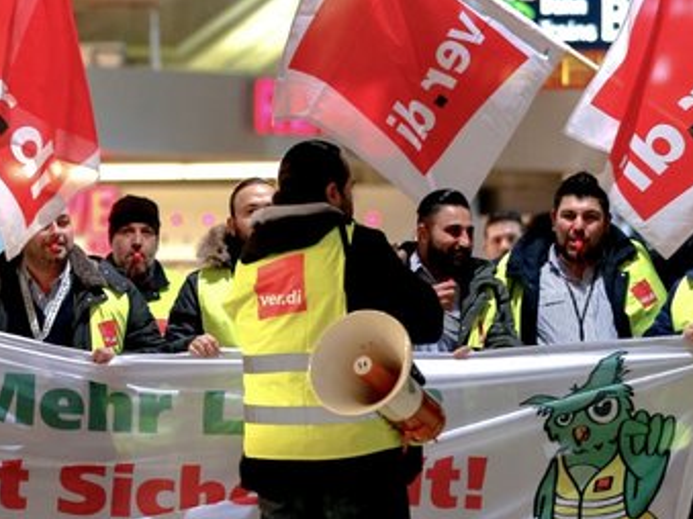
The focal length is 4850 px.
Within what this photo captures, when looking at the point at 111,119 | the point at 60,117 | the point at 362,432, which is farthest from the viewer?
the point at 111,119

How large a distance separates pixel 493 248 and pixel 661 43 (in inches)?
349

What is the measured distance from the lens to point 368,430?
1420 centimetres

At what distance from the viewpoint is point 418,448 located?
14825 mm

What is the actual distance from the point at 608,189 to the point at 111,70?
27216 millimetres

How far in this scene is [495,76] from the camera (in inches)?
688

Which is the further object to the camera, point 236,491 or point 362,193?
point 362,193

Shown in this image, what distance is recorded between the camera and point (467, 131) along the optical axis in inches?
689

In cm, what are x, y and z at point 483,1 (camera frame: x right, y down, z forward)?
(50, -94, 1755)

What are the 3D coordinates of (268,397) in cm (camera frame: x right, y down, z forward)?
(-23, 41, 1434)

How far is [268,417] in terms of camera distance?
1434 centimetres

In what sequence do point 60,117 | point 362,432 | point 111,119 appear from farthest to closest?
point 111,119
point 60,117
point 362,432

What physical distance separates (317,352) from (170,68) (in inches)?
1263

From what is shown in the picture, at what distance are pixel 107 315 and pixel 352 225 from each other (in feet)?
10.4

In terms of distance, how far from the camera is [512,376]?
17.1 meters

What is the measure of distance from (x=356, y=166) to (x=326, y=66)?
29.6 metres

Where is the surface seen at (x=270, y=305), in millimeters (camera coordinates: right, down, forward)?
(-225, 137, 14414)

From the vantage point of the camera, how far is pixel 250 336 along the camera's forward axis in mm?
14562

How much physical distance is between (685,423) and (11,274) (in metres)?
2.45

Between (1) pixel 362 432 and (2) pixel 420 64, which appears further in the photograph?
(2) pixel 420 64

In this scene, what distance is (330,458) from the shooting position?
46.5 feet

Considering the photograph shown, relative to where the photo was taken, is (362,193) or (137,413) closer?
(137,413)

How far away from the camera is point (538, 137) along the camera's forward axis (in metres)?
46.8
